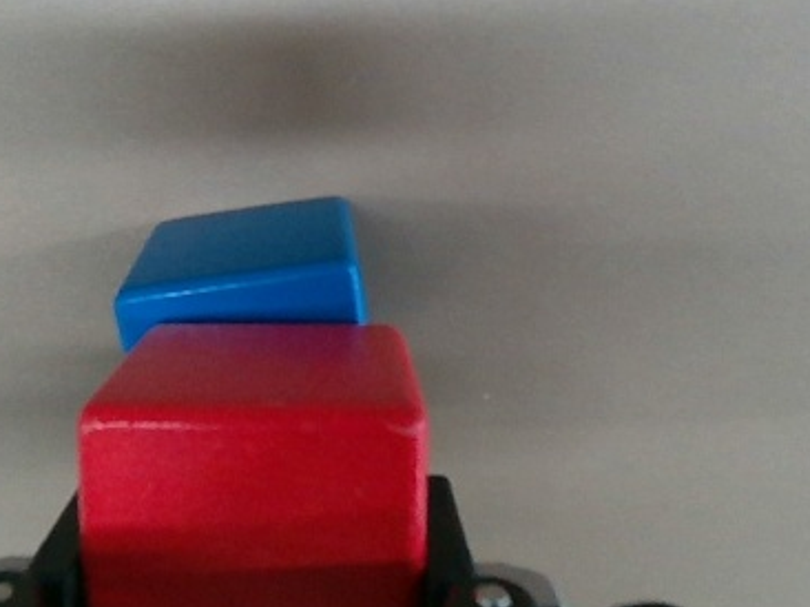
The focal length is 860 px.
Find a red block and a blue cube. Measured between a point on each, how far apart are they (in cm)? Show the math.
Red block: at (253, 548), depth: about 12.3 cm
Blue cube: at (240, 266), depth: about 17.5 cm
Offset in the image plane: about 3.8 cm
Depth offset = 17.5 - 12.3 = 5.2 cm
Straight-line distance = sqrt(offset in the image plane^2 + depth offset^2) = sqrt(3.8^2 + 5.2^2) = 6.4 cm
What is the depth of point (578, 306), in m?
0.223
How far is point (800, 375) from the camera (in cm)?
23.0
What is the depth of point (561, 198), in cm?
21.5
